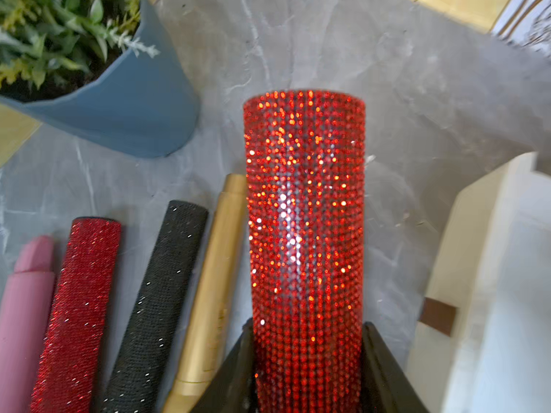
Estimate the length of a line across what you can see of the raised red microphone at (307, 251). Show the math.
Real span ~ 3.6 cm
Endpoints: (249, 251), (363, 251)
Apparent span = 363 - 249 = 114 px
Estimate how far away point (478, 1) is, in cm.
31.1
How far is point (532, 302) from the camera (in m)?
0.23
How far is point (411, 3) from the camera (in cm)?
34.0
